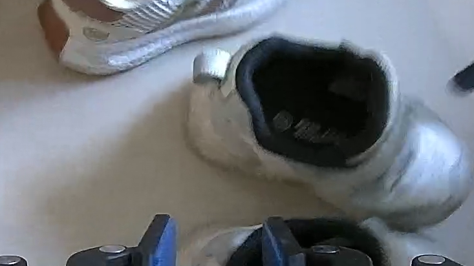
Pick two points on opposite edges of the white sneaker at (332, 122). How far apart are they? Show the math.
Physical span ≈ 6.6 cm
Endpoints: (308, 185), (361, 51)
Apparent span = √((361 - 308)² + (185 - 51)²) = 144 px
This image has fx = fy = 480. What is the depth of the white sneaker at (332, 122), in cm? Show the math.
Depth = focal length · physical span / apparent span = 480 · 6.6 / 144 = 22.0 cm
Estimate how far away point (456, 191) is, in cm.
24.3
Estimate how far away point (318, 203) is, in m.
0.27
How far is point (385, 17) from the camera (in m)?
0.31
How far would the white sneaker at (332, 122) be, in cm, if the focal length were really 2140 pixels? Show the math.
Depth = focal length · physical span / apparent span = 2140 · 6.6 / 144 = 98.1 cm
